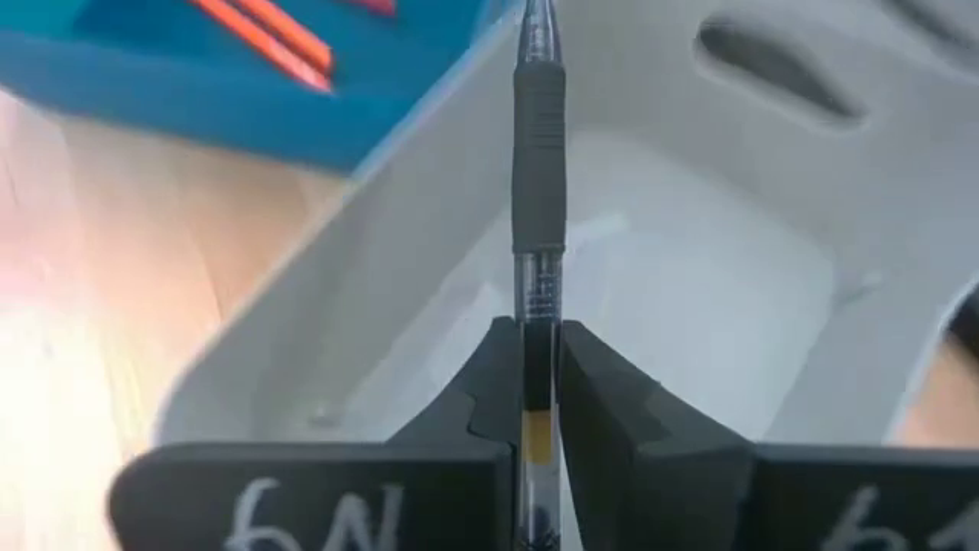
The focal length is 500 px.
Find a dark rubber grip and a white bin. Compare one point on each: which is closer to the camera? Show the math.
Dark rubber grip: at (539, 169), depth ≈ 9.1 cm
White bin: at (689, 291), depth ≈ 18.9 cm
Depths: 9.1 < 18.9
Closer: dark rubber grip
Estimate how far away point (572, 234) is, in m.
0.201
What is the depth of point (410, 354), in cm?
18.7
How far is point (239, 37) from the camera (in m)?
0.253
